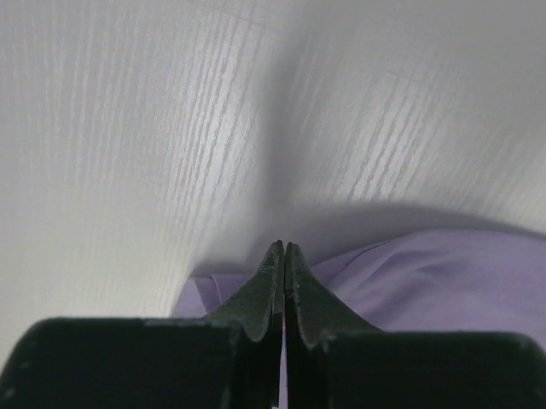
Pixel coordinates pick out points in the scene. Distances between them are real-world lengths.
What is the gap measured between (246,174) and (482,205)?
10.4 cm

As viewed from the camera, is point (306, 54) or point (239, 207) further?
point (239, 207)

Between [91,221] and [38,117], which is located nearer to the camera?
[38,117]

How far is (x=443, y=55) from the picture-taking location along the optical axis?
13.0 centimetres

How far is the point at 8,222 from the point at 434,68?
196 mm

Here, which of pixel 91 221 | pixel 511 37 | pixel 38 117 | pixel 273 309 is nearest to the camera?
pixel 273 309

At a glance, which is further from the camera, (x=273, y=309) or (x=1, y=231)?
(x=1, y=231)

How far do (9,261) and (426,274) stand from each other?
0.670ft

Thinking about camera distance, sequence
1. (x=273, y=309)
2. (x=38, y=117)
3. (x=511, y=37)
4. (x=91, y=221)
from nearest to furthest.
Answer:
1. (x=273, y=309)
2. (x=511, y=37)
3. (x=38, y=117)
4. (x=91, y=221)

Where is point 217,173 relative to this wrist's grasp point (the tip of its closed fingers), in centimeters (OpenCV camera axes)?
(-2.8, -3.2, 0.8)

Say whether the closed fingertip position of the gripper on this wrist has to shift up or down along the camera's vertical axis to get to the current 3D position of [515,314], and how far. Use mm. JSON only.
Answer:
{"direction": "down", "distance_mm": 38}

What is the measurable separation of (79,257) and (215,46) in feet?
0.395

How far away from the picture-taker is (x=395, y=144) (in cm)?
14.6

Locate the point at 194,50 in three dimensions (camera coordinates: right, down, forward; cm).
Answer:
(-2.8, -5.6, 13.5)

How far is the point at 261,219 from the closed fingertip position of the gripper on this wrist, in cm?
2.3

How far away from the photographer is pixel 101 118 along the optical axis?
14.9 centimetres

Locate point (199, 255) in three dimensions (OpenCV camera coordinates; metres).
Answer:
(-0.035, 0.024, 0.177)

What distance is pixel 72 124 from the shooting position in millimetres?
151

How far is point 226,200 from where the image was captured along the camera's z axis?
163 millimetres

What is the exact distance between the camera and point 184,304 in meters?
0.190

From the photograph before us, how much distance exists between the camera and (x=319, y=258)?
174 millimetres

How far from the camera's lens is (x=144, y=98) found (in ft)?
0.473

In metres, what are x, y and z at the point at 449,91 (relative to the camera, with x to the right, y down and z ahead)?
(0.066, -0.043, 0.136)

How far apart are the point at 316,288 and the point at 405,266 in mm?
91

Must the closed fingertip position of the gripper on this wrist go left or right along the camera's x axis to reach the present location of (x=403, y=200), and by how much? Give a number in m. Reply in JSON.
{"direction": "right", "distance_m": 0.052}

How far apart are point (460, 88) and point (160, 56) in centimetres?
11.2

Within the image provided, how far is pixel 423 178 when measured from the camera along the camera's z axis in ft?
0.499
